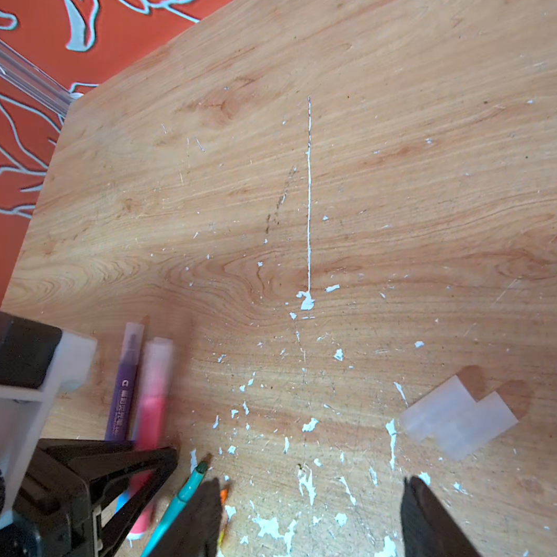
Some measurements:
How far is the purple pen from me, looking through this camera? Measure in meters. 0.331
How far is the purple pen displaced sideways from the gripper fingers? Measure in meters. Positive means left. 0.161
